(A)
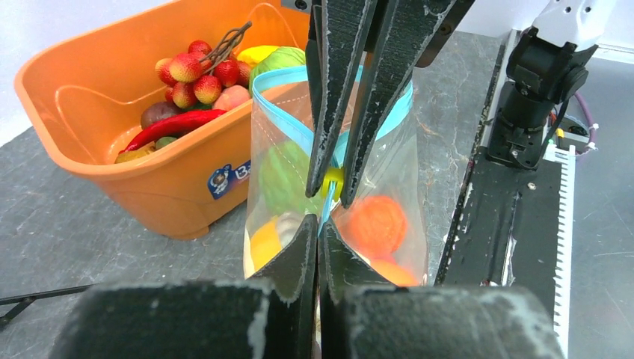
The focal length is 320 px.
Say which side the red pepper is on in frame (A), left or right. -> left
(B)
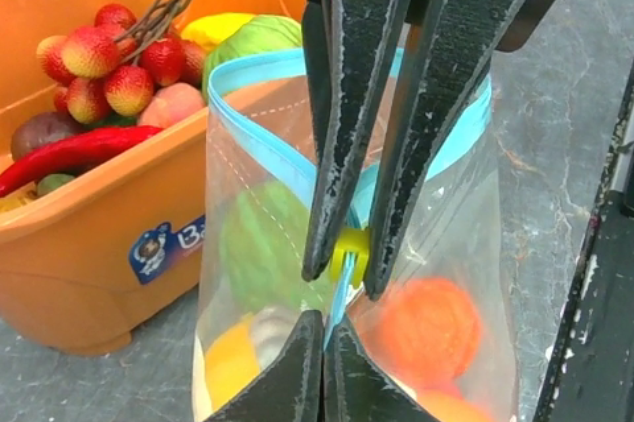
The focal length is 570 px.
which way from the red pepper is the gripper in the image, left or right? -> right
